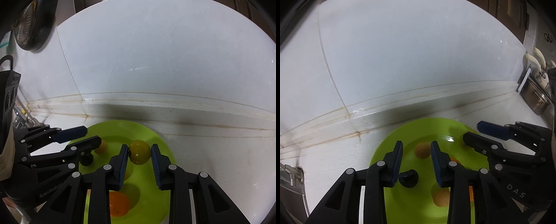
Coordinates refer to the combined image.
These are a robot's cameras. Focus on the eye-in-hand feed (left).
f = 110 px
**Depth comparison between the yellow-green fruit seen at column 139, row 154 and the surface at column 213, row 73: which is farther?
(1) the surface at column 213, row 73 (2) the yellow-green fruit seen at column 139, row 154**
(1) the surface at column 213, row 73

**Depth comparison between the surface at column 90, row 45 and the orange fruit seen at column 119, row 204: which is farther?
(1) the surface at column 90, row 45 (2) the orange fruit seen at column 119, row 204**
(1) the surface at column 90, row 45

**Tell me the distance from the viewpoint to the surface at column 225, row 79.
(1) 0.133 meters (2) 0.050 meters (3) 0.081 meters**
(1) 0.133 meters

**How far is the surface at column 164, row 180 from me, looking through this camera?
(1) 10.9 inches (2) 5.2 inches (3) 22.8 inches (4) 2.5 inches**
(4) 2.5 inches

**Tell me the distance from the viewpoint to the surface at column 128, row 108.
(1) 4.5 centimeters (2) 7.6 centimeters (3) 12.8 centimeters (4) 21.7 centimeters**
(4) 21.7 centimeters

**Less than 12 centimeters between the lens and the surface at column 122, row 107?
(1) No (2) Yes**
(1) No

